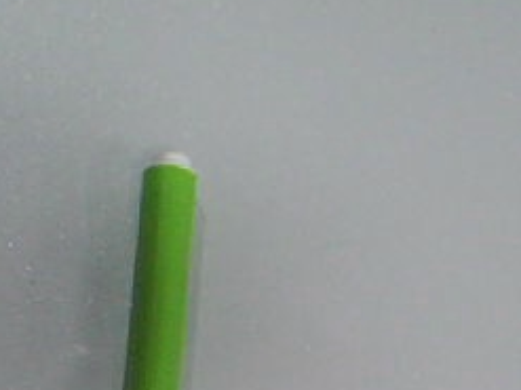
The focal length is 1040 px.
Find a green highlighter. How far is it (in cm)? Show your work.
Position in the image: (161, 285)
Endpoints: (131, 317), (186, 322)
Size in the image = sqrt((186 - 131)^2 + (322 - 317)^2) = 55 px
Physical size ≈ 1.6 cm
Depth = focal length * physical size / size in the image = 1040 * 1.6 / 55 = 30.3 cm
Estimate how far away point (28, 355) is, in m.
0.300
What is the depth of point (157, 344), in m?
0.296
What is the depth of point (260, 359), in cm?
30.4
